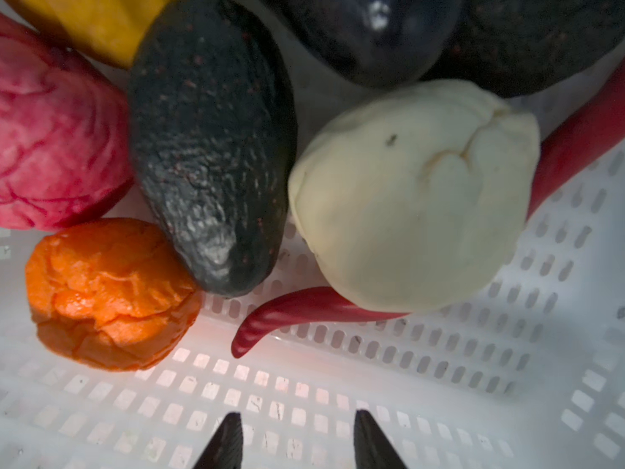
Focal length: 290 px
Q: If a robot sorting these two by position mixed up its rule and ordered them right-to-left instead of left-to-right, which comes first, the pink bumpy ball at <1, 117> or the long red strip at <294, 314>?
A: the long red strip
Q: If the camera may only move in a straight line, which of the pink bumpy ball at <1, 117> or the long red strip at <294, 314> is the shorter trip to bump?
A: the pink bumpy ball
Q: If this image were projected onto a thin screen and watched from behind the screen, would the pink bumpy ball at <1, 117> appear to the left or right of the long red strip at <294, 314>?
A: right
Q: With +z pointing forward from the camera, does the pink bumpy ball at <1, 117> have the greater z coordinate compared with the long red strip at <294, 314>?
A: no
